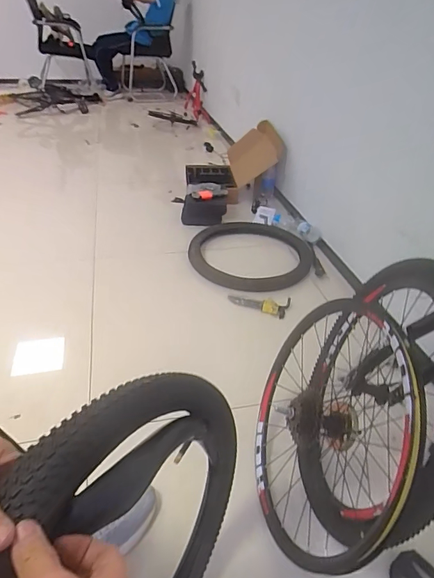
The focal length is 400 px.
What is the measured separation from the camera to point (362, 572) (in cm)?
73.0

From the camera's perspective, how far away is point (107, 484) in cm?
36.5

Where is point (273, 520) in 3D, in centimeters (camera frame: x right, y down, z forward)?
(10.8, 44.1, 76.9)

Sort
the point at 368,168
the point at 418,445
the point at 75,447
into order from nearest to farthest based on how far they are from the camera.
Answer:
the point at 75,447, the point at 418,445, the point at 368,168

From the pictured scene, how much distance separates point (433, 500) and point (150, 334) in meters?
1.064

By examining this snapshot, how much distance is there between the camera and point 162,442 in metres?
0.431

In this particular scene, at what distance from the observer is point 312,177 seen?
8.390ft

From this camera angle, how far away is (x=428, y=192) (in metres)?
2.242

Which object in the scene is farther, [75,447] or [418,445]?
[418,445]

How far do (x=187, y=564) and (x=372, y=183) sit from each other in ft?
7.803

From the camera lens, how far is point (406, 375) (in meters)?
0.563

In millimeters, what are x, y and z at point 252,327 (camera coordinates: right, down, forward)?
(116, 127, 1323)

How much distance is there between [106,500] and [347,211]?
2.608 metres

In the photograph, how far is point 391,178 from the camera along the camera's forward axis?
226.0 centimetres

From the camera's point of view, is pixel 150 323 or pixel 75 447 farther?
pixel 150 323

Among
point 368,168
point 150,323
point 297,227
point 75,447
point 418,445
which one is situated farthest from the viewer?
point 368,168

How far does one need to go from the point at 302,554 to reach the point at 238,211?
1.549 meters

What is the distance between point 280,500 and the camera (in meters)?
0.799

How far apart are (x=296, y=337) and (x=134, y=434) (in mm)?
546

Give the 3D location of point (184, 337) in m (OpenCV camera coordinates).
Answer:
(-0.113, 0.168, 1.383)

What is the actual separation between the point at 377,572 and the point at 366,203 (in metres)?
2.127

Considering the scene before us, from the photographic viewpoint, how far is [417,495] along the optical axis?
0.543m

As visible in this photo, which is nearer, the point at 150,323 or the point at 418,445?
the point at 418,445
